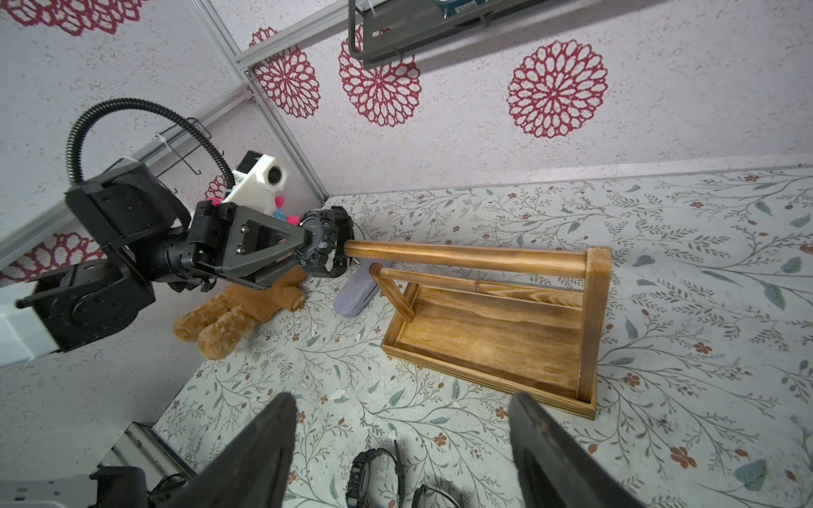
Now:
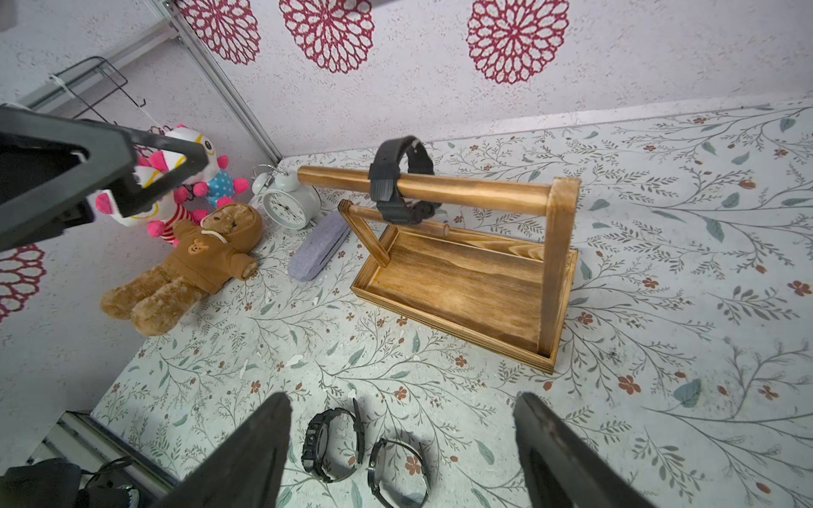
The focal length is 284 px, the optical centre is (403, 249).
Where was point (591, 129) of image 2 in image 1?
[633, 182]
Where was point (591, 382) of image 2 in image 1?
[640, 449]
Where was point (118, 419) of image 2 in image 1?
[177, 435]
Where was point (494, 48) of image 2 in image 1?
[534, 107]
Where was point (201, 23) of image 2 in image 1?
[272, 86]
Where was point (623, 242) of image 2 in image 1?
[671, 302]
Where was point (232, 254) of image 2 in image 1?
[284, 287]
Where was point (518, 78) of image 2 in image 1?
[557, 133]
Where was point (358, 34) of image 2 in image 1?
[407, 95]
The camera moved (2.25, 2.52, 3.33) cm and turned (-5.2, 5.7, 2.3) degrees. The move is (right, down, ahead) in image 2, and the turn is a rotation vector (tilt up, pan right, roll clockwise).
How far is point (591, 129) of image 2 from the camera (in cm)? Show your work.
Match in image 1: (633, 182)
Lens distortion: small, but non-square pixels can throw off triangulation
Depth by eye ≈ 52.9 cm
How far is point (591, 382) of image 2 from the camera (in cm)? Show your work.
Match in image 1: (640, 449)
Lens distortion: small, but non-square pixels can throw off triangulation
Depth by eye ≈ 31.1 cm
